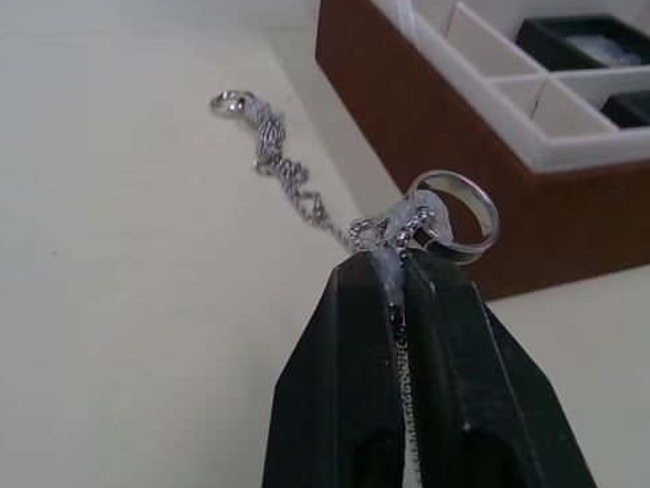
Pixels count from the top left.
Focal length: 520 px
depth from camera for point column 543, row 40
Use meters.
Estimated at 0.276 m.
From where this photo was taken, how far away is point column 459, row 77? Use meters.
About 0.156 m.
How far does the camera sit from point column 612, row 35? Use meters.
Depth: 0.295 m.
From where this photo was taken, how far away is point column 365, row 85? Use meters.
I'd estimate 0.217 m.
How far into the scene is point column 547, row 227, counting from the camera? Use meters.
The camera is 0.145 m from point column 547, row 227.
